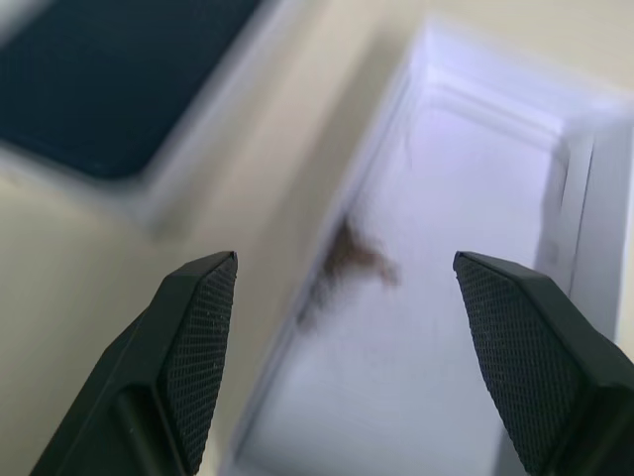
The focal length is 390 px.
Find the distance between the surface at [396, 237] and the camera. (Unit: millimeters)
roughly 166 millimeters
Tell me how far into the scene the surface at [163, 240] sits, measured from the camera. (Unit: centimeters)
roughly 15.7 centimeters
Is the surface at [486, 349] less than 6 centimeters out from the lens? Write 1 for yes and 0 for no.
0
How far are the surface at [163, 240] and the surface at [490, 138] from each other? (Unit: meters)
roughly 0.163 meters
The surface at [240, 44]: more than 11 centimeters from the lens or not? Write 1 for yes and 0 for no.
1
